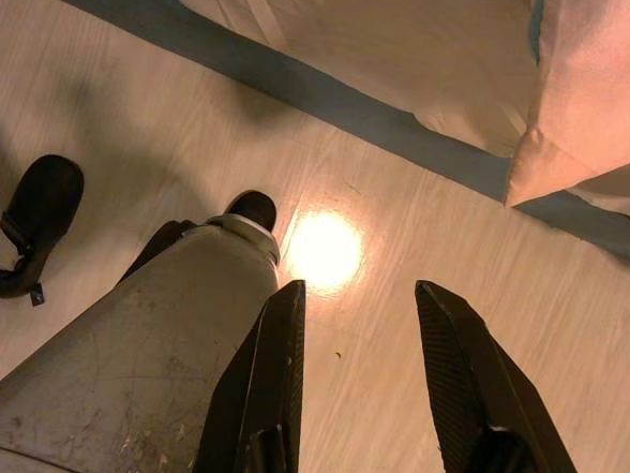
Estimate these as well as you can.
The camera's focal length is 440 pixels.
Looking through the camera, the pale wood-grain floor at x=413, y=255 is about 66.1 centimeters away.
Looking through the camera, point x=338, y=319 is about 64.8 centimeters away.
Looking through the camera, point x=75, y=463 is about 8.5 centimeters away.
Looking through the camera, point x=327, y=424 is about 66.5 centimeters away.
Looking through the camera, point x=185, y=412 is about 10.3 centimeters away.
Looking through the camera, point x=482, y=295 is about 68.2 centimeters away.
